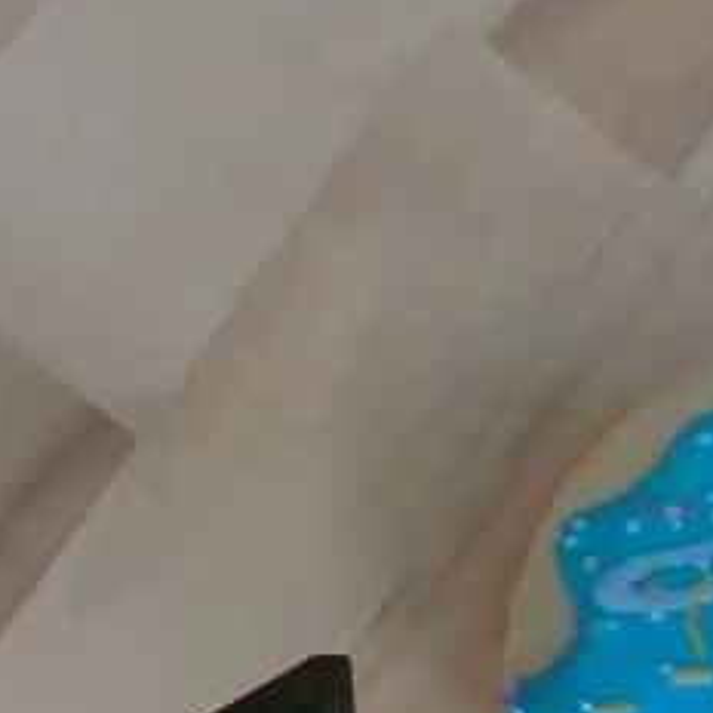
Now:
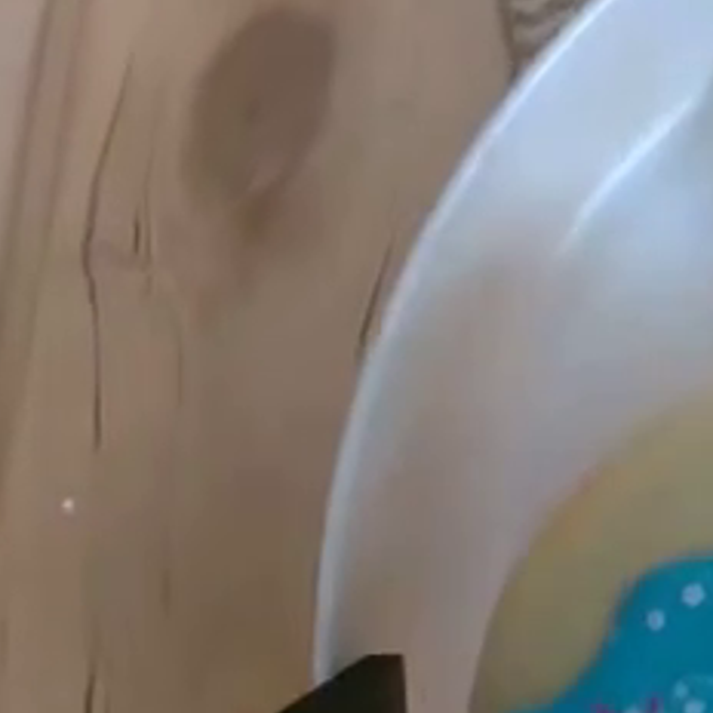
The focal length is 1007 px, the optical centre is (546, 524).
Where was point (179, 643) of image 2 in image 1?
out of view
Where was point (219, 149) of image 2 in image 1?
out of view
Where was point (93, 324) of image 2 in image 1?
out of view
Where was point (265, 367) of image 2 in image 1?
out of view
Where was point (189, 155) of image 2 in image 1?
out of view
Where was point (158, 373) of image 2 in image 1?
out of view
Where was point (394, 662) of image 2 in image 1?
on the gripper
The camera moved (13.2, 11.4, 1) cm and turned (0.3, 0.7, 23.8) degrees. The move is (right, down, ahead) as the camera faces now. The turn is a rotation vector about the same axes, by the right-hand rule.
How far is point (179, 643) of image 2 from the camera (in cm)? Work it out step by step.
Match in image 1: out of view, so can't triangulate
Depth by eye ~ 13.0 cm
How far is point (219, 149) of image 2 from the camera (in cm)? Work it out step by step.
Match in image 1: out of view, so can't triangulate
Depth by eye ~ 13.1 cm
